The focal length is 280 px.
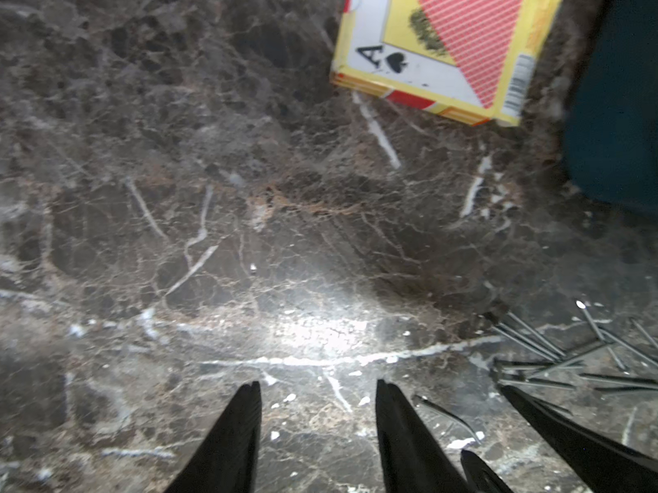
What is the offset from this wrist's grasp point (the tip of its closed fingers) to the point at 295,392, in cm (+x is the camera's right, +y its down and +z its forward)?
(-2.0, 4.8, 10.0)

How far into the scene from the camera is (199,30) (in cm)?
14.2

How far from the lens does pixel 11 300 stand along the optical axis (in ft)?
0.521

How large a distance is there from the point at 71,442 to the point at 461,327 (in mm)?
277

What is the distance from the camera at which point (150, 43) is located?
0.461 feet

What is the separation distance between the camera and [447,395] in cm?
21.4

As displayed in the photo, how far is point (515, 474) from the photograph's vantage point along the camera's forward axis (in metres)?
0.239

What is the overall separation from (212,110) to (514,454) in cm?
32.6

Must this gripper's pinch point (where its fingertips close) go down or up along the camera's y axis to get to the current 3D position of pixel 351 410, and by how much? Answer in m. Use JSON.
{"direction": "down", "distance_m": 0.064}

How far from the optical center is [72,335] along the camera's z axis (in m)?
0.168

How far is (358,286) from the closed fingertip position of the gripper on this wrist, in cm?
9.5

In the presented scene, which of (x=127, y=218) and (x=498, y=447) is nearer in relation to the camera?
(x=127, y=218)

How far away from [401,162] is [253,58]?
10.1 centimetres

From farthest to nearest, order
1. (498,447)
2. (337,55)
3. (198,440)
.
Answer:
1. (498,447)
2. (198,440)
3. (337,55)

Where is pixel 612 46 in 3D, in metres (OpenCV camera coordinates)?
(0.149, -0.099, 0.148)

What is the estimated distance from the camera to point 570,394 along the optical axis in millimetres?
228

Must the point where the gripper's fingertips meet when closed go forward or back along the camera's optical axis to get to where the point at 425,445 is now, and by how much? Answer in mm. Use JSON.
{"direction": "back", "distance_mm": 30}

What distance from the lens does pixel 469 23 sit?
0.465 ft

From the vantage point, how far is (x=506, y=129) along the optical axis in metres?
0.175

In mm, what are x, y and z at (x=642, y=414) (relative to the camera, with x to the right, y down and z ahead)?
(260, 131, 243)

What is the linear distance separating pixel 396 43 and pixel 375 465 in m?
0.267

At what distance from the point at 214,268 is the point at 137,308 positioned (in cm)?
5.3

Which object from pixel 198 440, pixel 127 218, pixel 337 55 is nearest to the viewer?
pixel 337 55

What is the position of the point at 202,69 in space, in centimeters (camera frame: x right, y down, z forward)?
(-6.9, -9.0, 14.6)

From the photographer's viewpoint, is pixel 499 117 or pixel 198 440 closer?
pixel 499 117

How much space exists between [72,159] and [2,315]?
10.1cm

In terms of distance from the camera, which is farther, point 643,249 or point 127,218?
point 643,249
